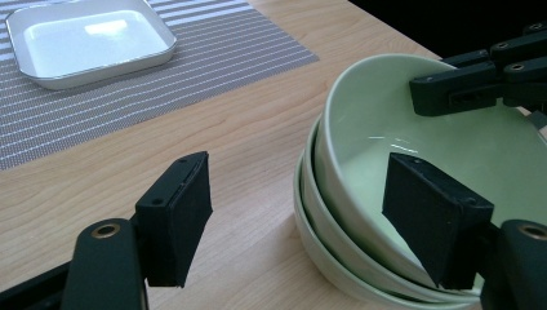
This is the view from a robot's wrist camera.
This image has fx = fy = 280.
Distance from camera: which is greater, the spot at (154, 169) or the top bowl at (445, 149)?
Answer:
The spot at (154, 169).
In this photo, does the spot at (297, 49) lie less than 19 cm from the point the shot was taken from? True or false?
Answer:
False.
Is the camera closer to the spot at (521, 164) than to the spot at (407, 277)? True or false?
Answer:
False.
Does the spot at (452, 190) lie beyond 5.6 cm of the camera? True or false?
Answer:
True.
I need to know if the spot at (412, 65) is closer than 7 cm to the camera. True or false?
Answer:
False.
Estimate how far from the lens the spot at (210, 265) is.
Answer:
18.8 cm.
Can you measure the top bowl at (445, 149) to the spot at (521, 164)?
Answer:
3.8 cm.
